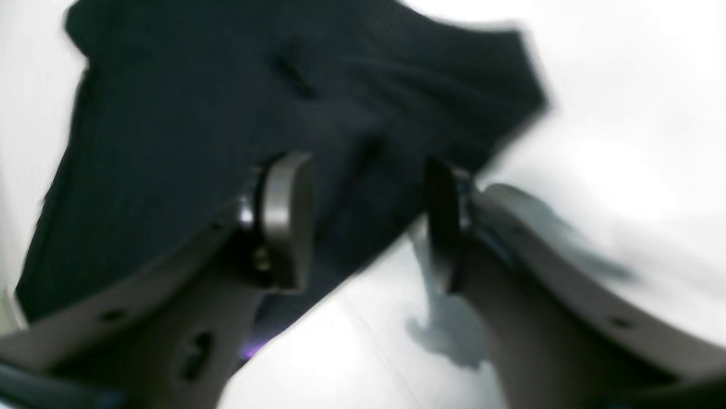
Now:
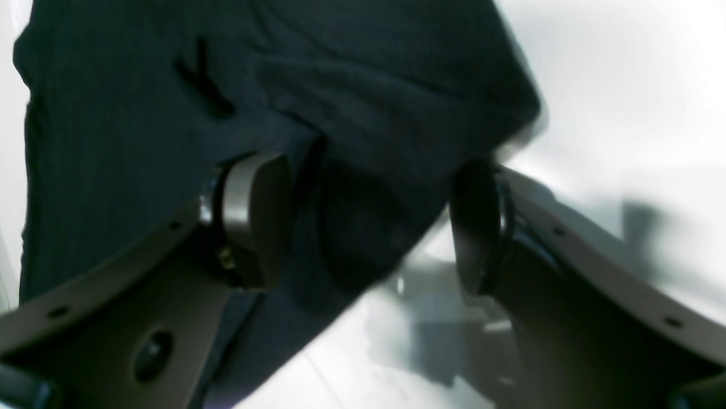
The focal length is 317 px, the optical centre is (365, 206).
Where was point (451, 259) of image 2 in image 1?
hidden
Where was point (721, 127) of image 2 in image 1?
[676, 162]
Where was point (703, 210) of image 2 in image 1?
[663, 211]
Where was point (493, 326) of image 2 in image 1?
hidden
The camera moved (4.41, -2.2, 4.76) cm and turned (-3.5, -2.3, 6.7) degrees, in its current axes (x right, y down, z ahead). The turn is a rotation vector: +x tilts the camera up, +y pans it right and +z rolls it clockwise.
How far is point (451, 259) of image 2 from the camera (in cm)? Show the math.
Match in image 1: hidden, so can't triangulate
Depth by eye: about 11.4 cm
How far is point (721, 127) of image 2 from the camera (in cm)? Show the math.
Match in image 1: (676, 162)
Lens distortion: too large to triangulate
Depth by eye: about 7.8 cm
